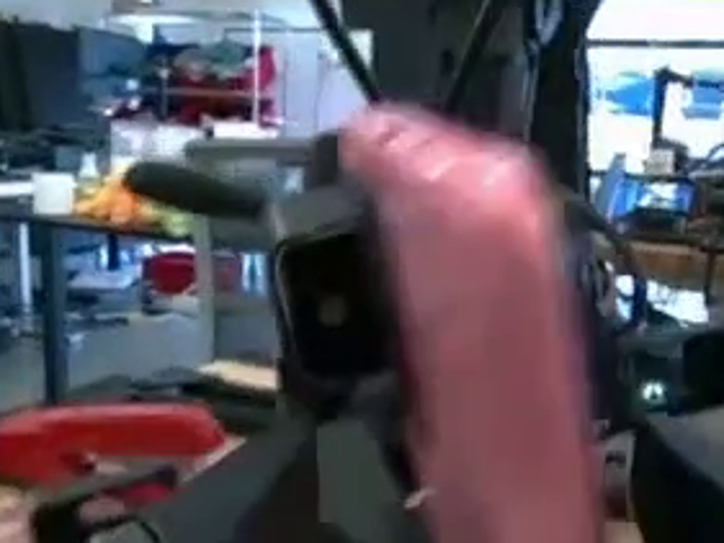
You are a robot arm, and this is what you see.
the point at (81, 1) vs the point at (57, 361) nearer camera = the point at (57, 361)
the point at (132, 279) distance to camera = 4.71 metres
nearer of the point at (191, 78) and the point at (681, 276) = the point at (681, 276)
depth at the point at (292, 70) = 4.67 metres
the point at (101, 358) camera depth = 3.57 metres
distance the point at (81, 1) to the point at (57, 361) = 2.31 metres
